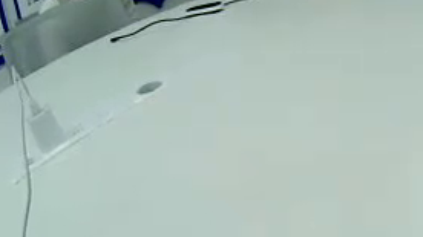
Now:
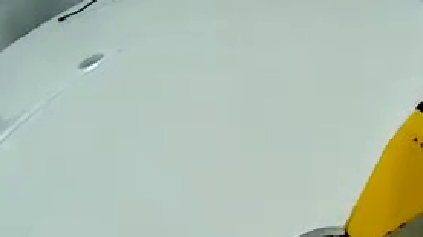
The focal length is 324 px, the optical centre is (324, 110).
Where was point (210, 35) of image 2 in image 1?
[267, 73]
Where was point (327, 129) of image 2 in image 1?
[374, 167]
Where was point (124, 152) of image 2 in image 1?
[191, 174]
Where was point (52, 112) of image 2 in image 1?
[114, 130]
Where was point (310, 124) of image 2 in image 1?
[360, 163]
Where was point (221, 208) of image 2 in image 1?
[282, 229]
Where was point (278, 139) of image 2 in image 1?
[332, 174]
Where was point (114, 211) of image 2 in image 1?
[182, 225]
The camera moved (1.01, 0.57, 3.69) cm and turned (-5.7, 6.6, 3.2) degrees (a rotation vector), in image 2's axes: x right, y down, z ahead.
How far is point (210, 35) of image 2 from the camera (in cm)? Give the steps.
In image 1: (267, 73)
Lens distortion: too large to triangulate
Estimated depth ~ 36.3 cm
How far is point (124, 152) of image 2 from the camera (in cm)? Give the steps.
In image 1: (191, 174)
Lens distortion: too large to triangulate
Estimated depth ~ 20.9 cm
